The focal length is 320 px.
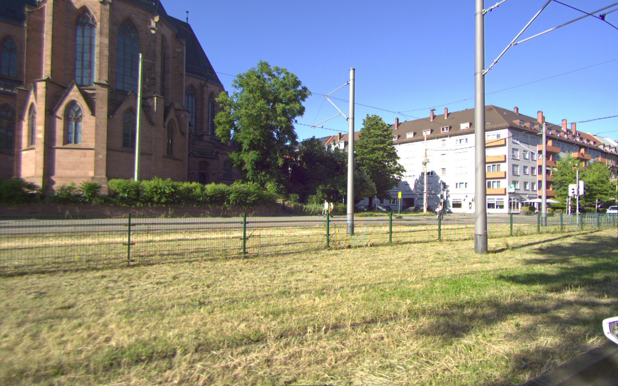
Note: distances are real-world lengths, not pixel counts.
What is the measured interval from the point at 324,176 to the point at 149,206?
73.3 feet

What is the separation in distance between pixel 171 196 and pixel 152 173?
21.6 ft

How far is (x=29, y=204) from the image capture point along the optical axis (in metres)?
22.4

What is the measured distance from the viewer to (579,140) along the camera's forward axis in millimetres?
77329

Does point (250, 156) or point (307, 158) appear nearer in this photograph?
point (250, 156)

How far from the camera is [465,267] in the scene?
24.1 ft

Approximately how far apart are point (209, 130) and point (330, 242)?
47776 mm

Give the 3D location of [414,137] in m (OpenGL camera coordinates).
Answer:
(22.85, 12.27, -69.96)

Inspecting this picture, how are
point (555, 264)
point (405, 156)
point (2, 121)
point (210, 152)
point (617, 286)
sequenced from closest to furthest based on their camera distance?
1. point (617, 286)
2. point (555, 264)
3. point (2, 121)
4. point (210, 152)
5. point (405, 156)

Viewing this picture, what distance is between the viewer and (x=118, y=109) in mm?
30118

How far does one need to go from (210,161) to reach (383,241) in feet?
133

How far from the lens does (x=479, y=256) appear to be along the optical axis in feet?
28.9

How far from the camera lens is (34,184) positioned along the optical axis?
2303cm

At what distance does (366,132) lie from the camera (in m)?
55.5

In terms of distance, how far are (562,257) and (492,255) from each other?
1.84 meters

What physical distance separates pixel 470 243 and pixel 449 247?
7.10ft

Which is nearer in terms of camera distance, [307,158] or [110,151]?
[110,151]

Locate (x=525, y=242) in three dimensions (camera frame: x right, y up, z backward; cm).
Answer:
(833, -177, -1232)

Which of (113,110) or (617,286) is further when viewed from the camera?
(113,110)

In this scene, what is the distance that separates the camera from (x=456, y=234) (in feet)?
50.0

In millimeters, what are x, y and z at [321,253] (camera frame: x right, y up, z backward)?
(266, -1523, -8646)

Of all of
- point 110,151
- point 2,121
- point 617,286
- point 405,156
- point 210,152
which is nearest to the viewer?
point 617,286

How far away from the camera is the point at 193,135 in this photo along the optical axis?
50.3 meters
